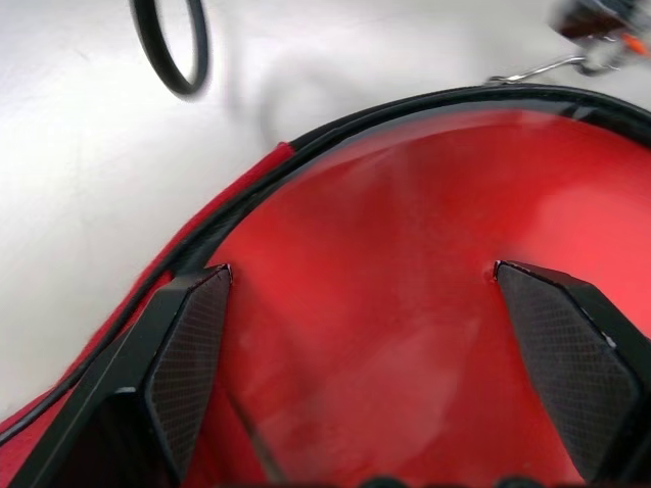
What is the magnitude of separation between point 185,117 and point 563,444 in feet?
0.418

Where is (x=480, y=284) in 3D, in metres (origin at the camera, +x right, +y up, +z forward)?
(0.040, -0.010, 0.104)

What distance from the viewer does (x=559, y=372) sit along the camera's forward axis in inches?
3.04

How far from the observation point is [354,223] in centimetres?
10.5

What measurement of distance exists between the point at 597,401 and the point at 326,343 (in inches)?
2.10

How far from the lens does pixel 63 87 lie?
122 millimetres

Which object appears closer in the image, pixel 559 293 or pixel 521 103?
pixel 559 293

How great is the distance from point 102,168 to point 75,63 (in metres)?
0.038

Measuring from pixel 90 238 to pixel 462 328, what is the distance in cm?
10.2

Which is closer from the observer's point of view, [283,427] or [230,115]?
[283,427]

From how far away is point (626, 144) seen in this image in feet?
0.386

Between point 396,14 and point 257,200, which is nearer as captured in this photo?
point 257,200

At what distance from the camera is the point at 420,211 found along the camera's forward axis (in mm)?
108

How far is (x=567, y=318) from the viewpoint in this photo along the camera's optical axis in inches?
2.93

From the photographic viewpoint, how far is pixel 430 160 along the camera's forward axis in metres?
0.110

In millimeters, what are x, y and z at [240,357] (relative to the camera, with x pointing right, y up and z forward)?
(-20, -26, 93)

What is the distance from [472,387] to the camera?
91 mm

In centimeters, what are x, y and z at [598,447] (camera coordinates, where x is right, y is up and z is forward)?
(4.5, -3.4, 6.7)

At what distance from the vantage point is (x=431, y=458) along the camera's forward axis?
86 mm

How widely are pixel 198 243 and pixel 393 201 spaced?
0.052 meters

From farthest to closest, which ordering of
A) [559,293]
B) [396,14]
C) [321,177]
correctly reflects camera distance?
1. [396,14]
2. [321,177]
3. [559,293]

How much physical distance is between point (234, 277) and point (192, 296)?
23 millimetres

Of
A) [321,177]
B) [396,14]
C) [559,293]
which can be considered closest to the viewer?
[559,293]
